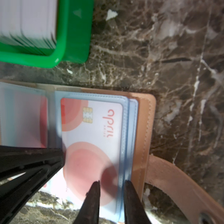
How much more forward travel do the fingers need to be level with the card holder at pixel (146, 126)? 1.3 cm.
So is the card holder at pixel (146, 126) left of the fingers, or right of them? Right.
